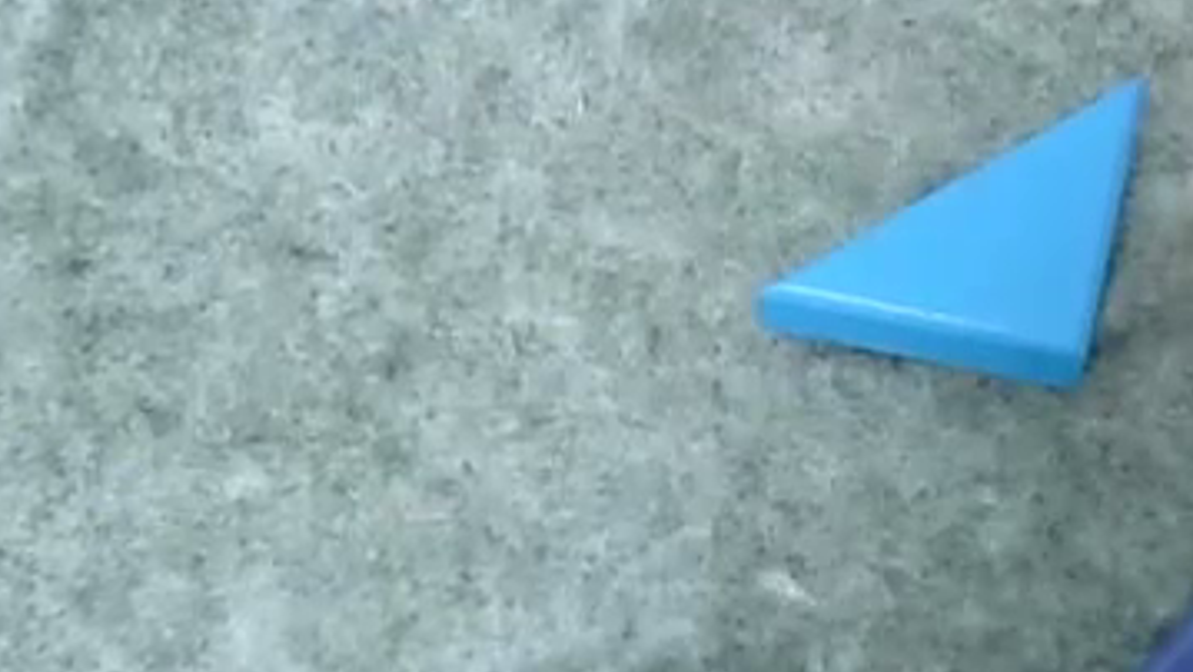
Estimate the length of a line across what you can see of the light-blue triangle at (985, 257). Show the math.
True span ≈ 2.5 cm
Opposite edges: (944, 186), (1059, 385)
Apparent span = √((1059 − 944)² + (385 − 186)²) = 230 px
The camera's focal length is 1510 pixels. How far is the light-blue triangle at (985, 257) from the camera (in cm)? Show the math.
Depth = focal length × true span / apparent span = 1510 × 2.5 / 230 = 16.4 cm
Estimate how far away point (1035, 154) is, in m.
0.165
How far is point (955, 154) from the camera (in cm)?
17.1
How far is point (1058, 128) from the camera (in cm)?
16.6
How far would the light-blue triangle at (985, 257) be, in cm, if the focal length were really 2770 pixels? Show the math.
Depth = focal length × true span / apparent span = 2770 × 2.5 / 230 = 30.1 cm
